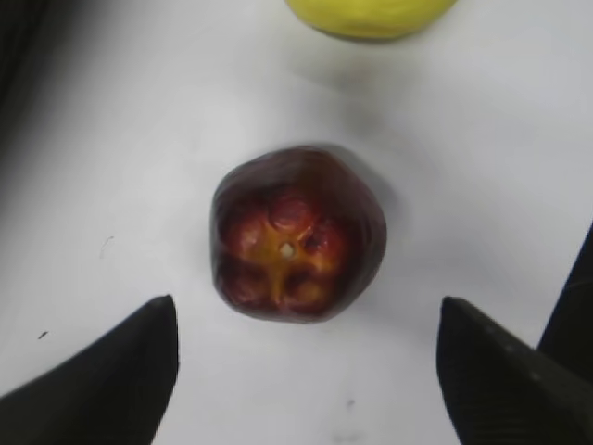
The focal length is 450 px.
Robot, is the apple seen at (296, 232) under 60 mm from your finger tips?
Yep
